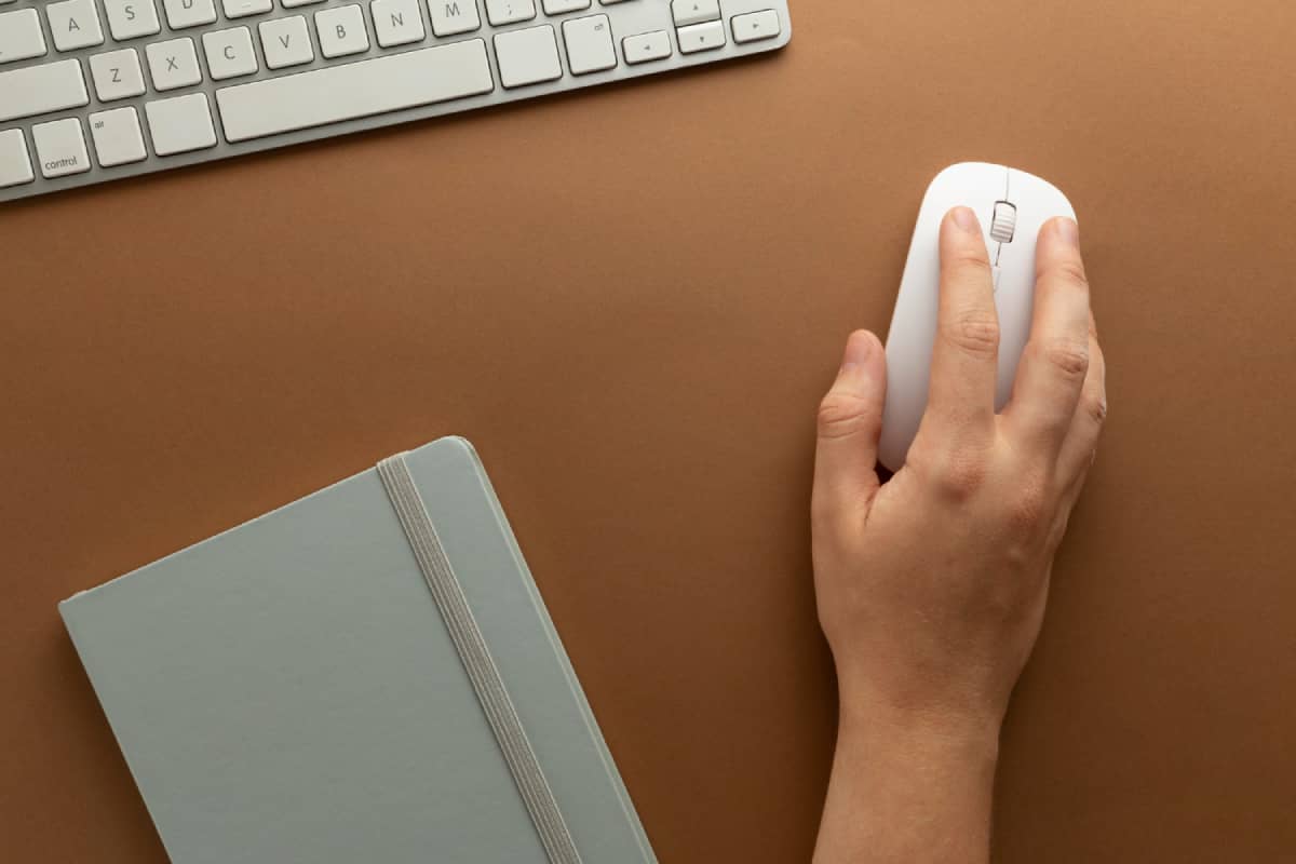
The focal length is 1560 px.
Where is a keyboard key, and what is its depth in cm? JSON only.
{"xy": [354, 91], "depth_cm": 52.4}
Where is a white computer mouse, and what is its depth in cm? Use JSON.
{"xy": [919, 284], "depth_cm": 53.1}
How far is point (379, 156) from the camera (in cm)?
53.7
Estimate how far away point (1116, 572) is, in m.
0.553
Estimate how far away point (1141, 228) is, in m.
0.545
